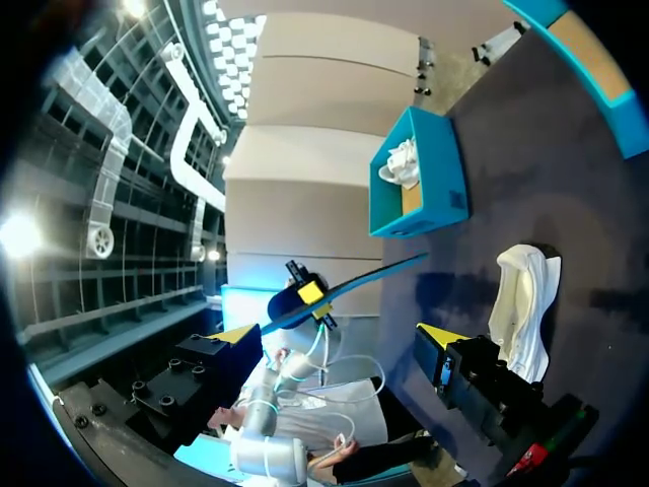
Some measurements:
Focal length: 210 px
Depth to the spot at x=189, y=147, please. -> 4.48 metres.
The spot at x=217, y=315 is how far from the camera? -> 6.34 metres.
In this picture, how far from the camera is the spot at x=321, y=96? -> 1.74 metres.
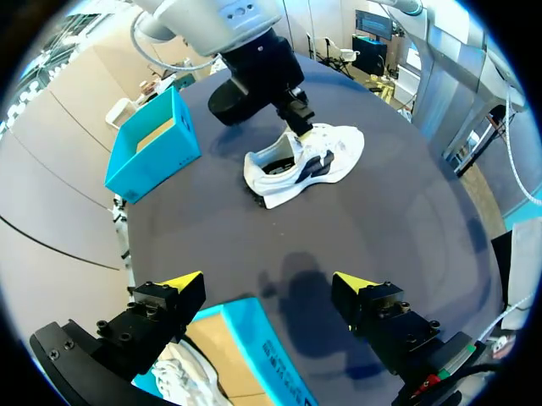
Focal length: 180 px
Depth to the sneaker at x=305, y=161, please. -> 0.31 metres.
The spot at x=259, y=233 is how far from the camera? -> 0.36 metres.
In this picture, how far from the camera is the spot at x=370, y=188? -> 0.35 metres.
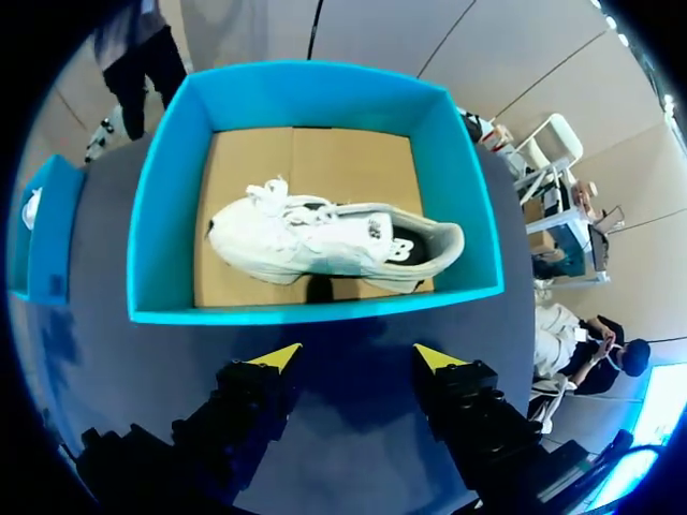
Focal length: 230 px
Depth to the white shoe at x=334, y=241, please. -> 0.20 metres.
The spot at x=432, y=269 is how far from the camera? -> 0.23 metres.
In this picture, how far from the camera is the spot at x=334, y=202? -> 0.32 metres.
